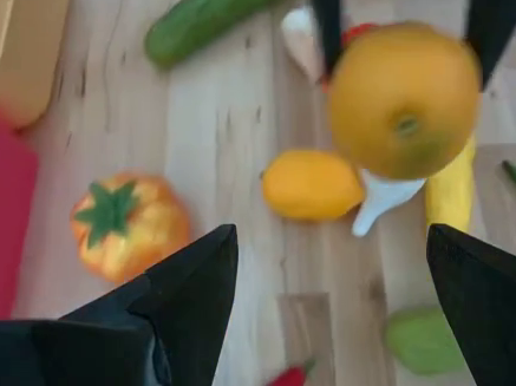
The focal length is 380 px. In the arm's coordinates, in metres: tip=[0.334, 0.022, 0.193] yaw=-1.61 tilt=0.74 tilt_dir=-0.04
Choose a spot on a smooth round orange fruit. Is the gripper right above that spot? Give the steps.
Smooth round orange fruit: pixel (405, 80)
Spot straight below the gripper: (312, 300)
Gap right in the picture ≈ 0.022 m
Gap up in the picture ≈ 0.046 m
Picture right, in the arm's axes = (cos(yaw), sin(yaw)) = (cos(-1.61), sin(-1.61)) = (-0.039, -0.999)
Picture up, in the arm's axes = (-sin(yaw), cos(yaw)) = (0.999, -0.039)
Move = gap right × picture right + gap up × picture up = 0.022 × (-0.039, -0.999) + 0.046 × (0.999, -0.039) = (0.045, -0.024) m
New position = tip + move = (0.334, 0.022) + (0.045, -0.024) = (0.379, -0.002) m
Distance to move = √(0.045² + (-0.024)²) = 0.051 m
Lined up (within 0.02 m)? 0.051 ≥ 0.02, so no
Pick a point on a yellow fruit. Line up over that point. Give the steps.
Yellow fruit: pixel (313, 190)
Spot straight below the gripper: (312, 300)
Gap right in the picture ≈ 0.000 m
Gap up in the picture ≈ 0.070 m
Picture right, in the arm's axes = (cos(yaw), sin(yaw)) = (cos(-1.61), sin(-1.61)) = (-0.039, -0.999)
Picture up, in the arm's axes = (-sin(yaw), cos(yaw)) = (0.999, -0.039)
Move = gap right × picture right + gap up × picture up = 0.000 × (-0.039, -0.999) + 0.070 × (0.999, -0.039) = (0.070, -0.003) m
New position = tip + move = (0.334, 0.022) + (0.070, -0.003) = (0.404, 0.019) m
Distance to move = √(0.070² + (-0.003)²) = 0.070 m
Lined up already (within 0.02 m)? 0.070 ≥ 0.02, so no
